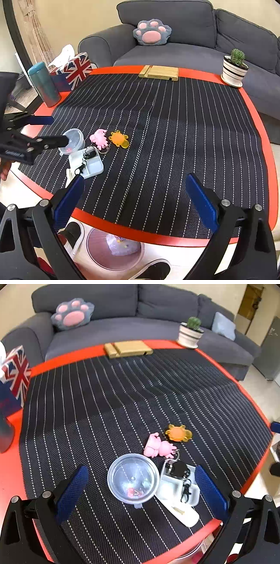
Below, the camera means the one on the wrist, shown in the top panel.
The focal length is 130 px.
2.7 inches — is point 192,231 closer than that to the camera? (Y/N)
N
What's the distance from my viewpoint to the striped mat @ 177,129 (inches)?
Estimated at 10.3 inches.
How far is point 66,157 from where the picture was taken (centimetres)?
Close to 24.6 centimetres.
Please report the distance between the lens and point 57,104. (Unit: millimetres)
Estimated at 377 millimetres.
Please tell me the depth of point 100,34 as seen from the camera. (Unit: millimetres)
It's about 537 millimetres away.
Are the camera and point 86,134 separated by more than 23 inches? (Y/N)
N
